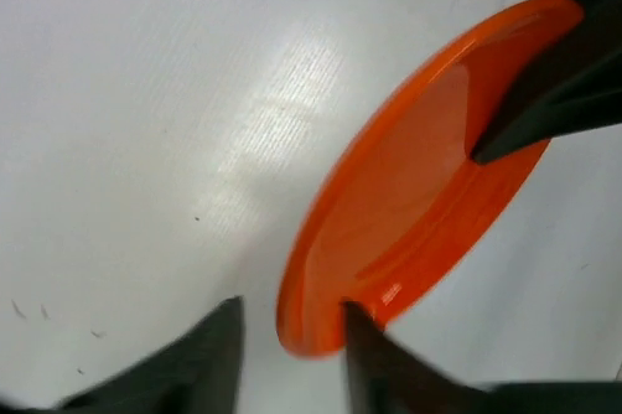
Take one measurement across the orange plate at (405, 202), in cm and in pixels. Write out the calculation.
Real size ≈ 14.3 cm
Edges: (287, 349), (569, 0)
Size in the image = √((569 - 287)² + (349 - 0)²) = 449 px
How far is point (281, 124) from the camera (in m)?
0.386
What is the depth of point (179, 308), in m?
0.363
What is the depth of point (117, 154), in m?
0.358
